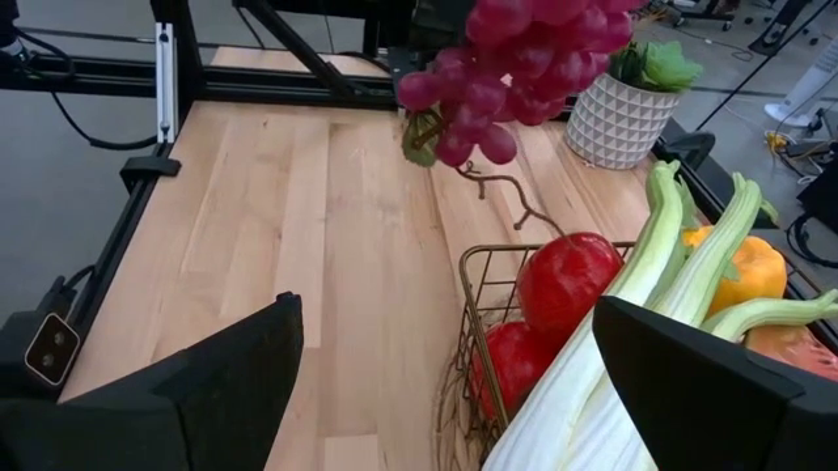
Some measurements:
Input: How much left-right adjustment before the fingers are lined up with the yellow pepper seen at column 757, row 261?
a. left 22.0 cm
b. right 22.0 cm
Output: b
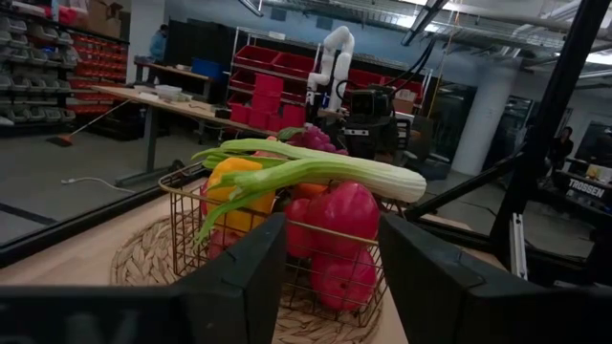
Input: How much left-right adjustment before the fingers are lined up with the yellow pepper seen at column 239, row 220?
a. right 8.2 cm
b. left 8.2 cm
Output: b
